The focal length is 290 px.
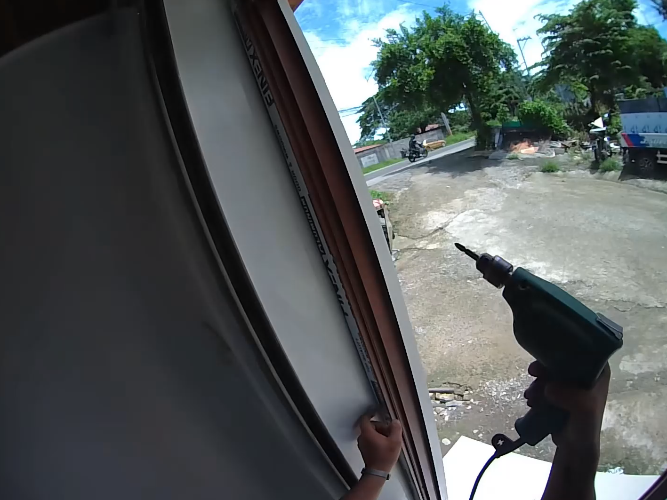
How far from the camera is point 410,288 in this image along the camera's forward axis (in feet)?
12.301

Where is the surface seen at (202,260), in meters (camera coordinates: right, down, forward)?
(-0.169, 0.014, 0.349)

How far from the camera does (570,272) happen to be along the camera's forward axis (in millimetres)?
2503

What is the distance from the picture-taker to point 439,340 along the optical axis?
2.581m

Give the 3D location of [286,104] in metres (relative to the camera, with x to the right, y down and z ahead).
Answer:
(-0.067, -0.215, 0.386)

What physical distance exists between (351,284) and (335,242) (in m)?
0.070

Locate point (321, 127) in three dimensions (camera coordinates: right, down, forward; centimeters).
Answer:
(-1.7, -18.5, 41.4)

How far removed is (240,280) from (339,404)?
30.1 cm

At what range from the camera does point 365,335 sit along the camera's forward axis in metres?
0.458

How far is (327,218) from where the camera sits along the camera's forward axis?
42.3 centimetres

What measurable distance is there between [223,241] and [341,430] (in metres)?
0.409

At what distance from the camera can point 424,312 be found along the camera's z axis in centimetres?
310.3

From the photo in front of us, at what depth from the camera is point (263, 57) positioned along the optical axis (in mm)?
364

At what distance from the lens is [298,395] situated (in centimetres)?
38.9

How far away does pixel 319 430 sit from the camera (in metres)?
0.407

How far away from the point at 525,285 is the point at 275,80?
0.420 metres

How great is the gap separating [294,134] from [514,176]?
7.646 metres

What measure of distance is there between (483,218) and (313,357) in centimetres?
550.6
